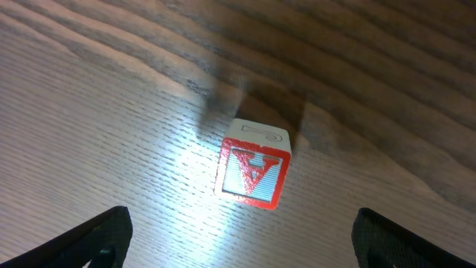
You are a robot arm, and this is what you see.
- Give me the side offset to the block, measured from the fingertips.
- right: 7 mm
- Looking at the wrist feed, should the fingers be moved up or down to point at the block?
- up
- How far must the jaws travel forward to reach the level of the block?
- 17 mm
